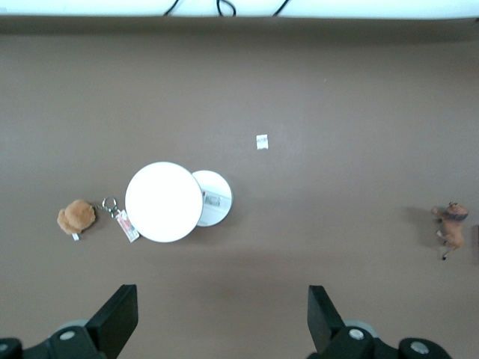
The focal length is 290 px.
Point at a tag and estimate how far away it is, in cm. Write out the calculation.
Position in the image: (120, 217)
Edges: (119, 212), (135, 239)
Apparent size = sqrt((135 - 119)^2 + (239 - 212)^2) = 31 px
True size: about 7.1 cm
Distance from the camera = focal length * true size / apparent size = 290 * 7.1 / 31 = 66.4 cm
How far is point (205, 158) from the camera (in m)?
0.645
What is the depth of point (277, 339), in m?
0.634
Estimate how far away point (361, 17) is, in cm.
62.9
